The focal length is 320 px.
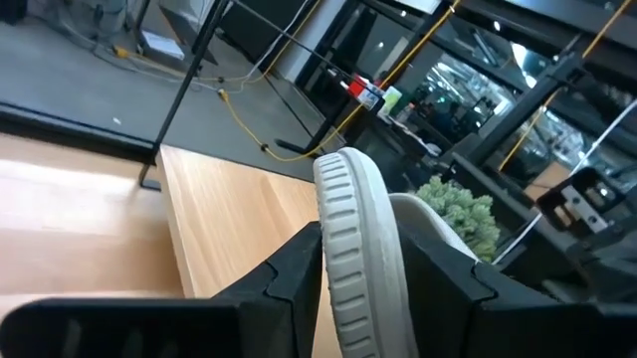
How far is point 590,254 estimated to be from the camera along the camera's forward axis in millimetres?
265

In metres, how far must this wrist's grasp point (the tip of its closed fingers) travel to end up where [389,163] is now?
3.73

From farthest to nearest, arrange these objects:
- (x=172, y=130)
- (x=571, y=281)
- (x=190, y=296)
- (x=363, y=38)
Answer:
(x=363, y=38) > (x=172, y=130) > (x=571, y=281) > (x=190, y=296)

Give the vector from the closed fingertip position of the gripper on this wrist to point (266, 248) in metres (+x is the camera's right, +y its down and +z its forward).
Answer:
(-0.057, 0.037, 0.164)

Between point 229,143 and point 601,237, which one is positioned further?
point 229,143

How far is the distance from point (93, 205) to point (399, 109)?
251.9cm

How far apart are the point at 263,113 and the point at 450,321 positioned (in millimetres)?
3586

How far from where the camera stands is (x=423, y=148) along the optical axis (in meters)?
2.29

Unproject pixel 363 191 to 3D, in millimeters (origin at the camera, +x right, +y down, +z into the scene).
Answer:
(12, 3, 96)

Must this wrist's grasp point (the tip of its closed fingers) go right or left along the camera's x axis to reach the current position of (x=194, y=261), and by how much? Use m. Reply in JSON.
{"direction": "left", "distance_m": 0.096}

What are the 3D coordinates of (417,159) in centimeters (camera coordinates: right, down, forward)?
(62.8, -14.9, 211.3)

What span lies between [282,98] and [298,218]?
14.144ft

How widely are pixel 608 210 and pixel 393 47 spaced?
14.958 feet

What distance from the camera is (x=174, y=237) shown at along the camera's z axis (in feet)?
0.77

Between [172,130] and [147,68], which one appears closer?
[172,130]

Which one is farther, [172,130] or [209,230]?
[172,130]

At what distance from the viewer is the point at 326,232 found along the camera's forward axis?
9.1cm

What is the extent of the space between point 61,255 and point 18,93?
188.2 centimetres

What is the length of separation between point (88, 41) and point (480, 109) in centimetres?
369.6

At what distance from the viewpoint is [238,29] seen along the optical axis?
489.8cm

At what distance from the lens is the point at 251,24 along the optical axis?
4.78 meters

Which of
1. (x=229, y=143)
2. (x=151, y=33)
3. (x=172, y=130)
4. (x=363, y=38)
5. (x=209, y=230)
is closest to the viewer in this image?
(x=209, y=230)

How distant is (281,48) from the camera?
4.86 metres

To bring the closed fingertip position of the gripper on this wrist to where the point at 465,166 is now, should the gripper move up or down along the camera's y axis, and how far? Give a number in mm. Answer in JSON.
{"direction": "up", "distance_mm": 67}

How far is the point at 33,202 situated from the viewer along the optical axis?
22.5 centimetres

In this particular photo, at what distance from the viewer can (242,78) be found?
4.09 m

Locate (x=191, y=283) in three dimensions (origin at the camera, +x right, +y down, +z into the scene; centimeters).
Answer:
(-8.2, 6.4, 20.3)
